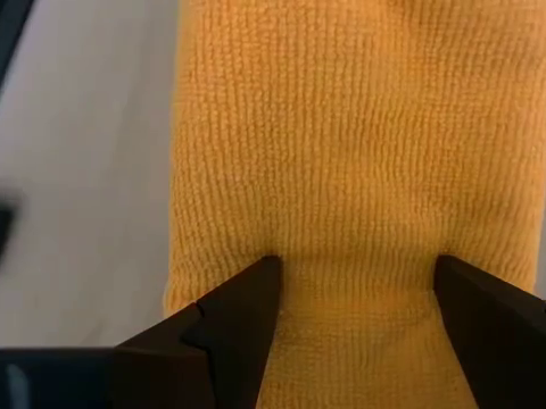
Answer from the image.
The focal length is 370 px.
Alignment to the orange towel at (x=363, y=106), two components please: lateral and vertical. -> left: 0.002 metres, up: 0.047 metres
